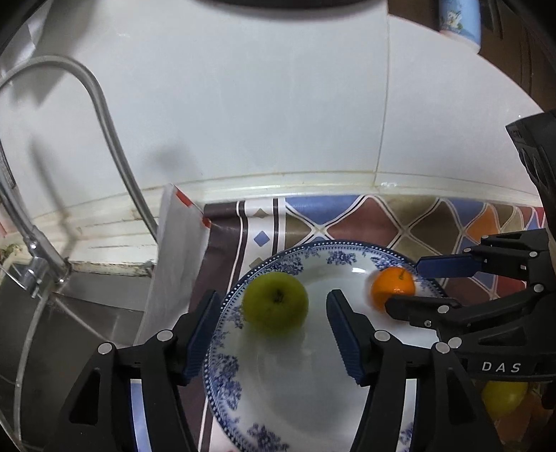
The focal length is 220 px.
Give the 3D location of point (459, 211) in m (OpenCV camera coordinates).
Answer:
(0.246, -0.024, 0.220)

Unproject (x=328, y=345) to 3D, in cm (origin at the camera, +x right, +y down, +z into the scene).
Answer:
(4.0, 9.3, 15.1)

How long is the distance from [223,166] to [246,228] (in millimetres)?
74

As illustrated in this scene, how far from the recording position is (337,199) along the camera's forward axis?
22.7 cm

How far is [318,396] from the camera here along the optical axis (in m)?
0.120

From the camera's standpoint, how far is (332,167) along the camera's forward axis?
0.231m

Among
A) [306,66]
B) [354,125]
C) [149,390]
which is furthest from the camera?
[354,125]

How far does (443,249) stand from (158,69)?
37.4cm

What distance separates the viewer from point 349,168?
0.232 m

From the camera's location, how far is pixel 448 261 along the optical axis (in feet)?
0.425

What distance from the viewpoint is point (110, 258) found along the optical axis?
0.242 meters

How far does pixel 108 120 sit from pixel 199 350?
0.477 feet

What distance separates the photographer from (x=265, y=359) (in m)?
0.143

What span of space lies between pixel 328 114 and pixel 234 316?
204 mm

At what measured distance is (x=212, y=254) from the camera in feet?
0.749

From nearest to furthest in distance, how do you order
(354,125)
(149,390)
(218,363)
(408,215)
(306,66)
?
1. (149,390)
2. (218,363)
3. (306,66)
4. (354,125)
5. (408,215)

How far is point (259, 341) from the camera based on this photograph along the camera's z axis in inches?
6.04

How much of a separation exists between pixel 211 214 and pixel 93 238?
0.795ft

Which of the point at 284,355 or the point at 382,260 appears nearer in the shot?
the point at 284,355

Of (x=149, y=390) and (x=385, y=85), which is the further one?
(x=385, y=85)

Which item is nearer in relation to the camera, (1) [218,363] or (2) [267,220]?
(1) [218,363]

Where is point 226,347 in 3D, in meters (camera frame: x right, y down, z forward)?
(-0.039, 0.092, 0.146)
